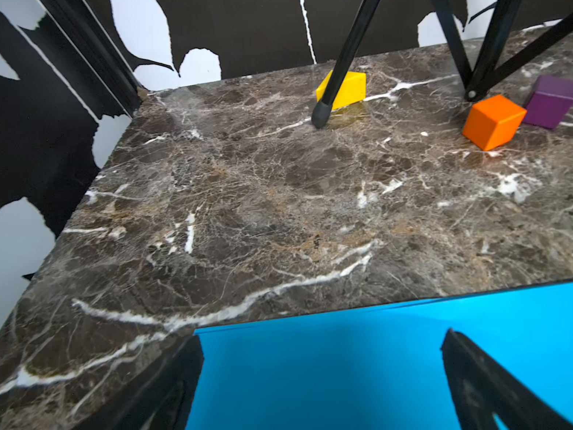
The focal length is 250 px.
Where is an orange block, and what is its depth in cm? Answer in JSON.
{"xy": [496, 116], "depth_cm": 20.4}
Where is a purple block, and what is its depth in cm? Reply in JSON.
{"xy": [552, 97], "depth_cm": 21.1}
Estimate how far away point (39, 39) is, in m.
0.282
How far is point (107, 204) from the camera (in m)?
0.248
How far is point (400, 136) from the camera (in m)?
0.249
